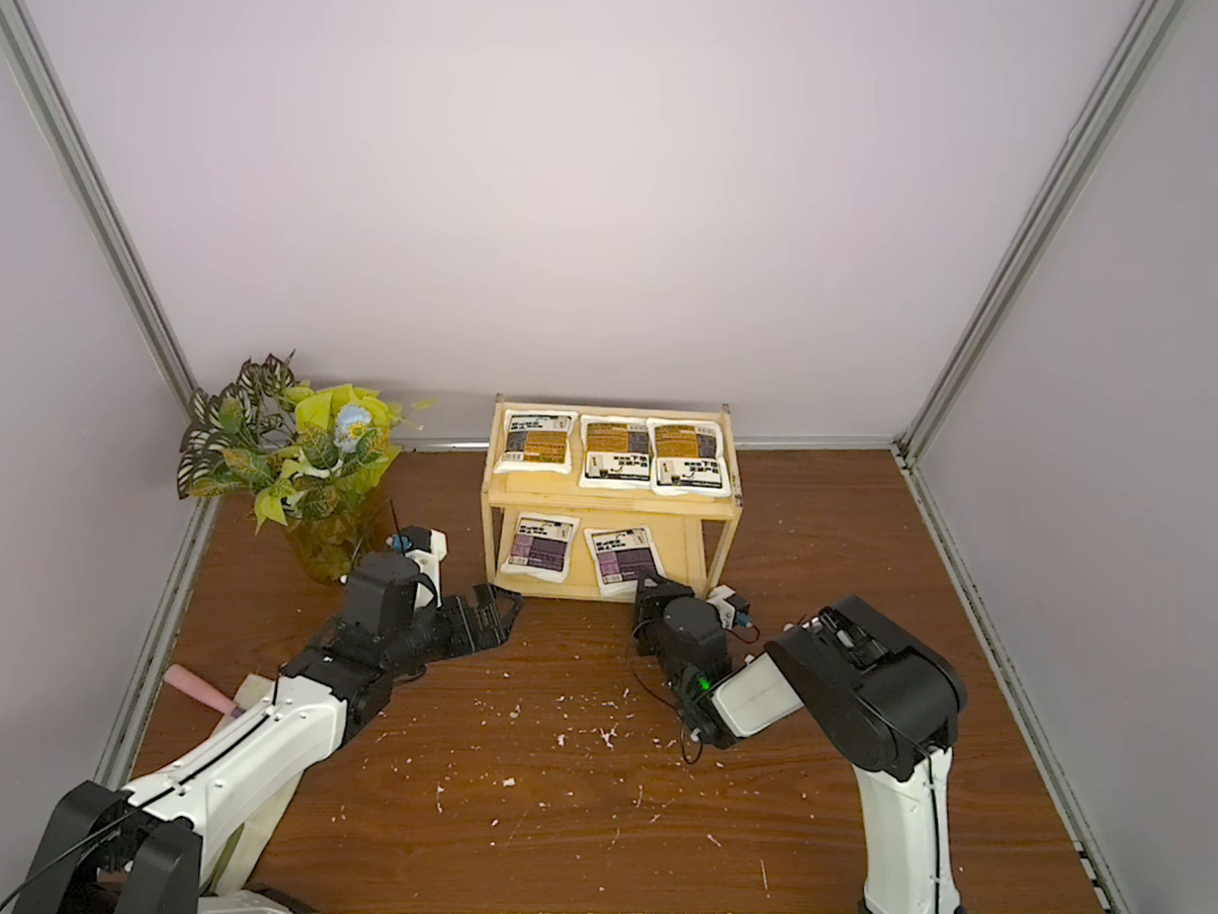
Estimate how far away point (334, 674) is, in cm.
63.4
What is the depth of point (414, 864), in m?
0.830
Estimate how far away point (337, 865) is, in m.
0.833
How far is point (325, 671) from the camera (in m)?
0.635
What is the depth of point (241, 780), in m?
0.499
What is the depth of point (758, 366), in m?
1.131
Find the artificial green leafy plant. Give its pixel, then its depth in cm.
(280, 441), 100.7 cm
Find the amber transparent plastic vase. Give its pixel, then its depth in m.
(332, 532), 1.079 m
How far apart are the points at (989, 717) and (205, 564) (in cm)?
112.7
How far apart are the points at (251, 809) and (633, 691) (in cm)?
55.2
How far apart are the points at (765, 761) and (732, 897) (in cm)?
16.4
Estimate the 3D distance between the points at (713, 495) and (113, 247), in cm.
83.7
